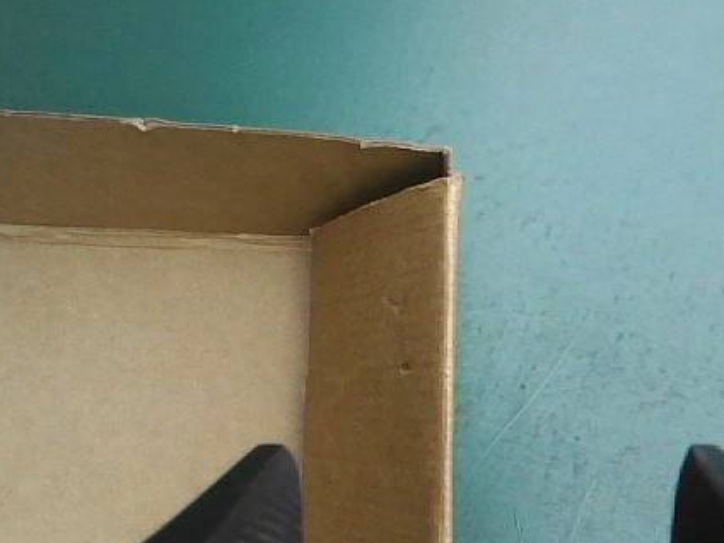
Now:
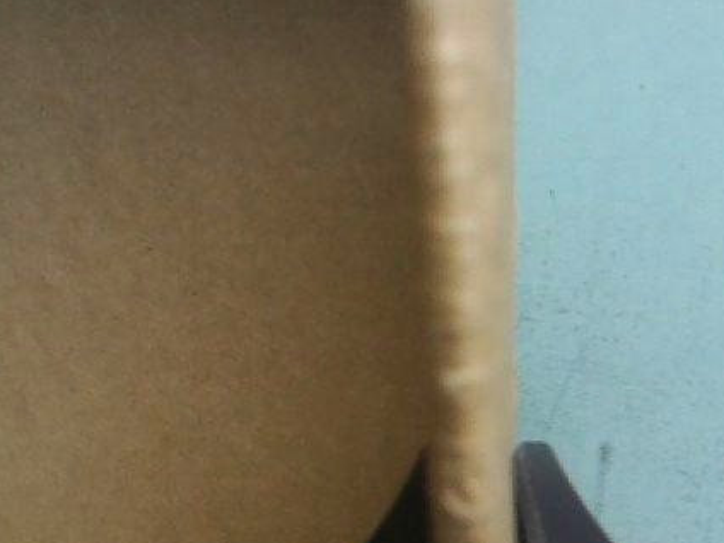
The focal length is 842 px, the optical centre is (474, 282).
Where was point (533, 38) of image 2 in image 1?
out of view
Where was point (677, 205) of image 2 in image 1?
out of view
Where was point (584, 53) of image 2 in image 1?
out of view
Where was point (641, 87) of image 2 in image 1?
out of view
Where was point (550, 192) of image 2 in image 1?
out of view
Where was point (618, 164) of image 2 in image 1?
out of view
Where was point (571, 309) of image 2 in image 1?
out of view
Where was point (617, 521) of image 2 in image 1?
out of view
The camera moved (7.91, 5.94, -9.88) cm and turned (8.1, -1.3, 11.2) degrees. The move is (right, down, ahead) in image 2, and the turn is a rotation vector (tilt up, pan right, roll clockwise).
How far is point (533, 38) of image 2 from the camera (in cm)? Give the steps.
In image 1: out of view, so can't triangulate
Estimated depth ~ 50.3 cm
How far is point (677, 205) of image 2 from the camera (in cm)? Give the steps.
In image 1: out of view, so can't triangulate
Estimated depth ~ 46.5 cm
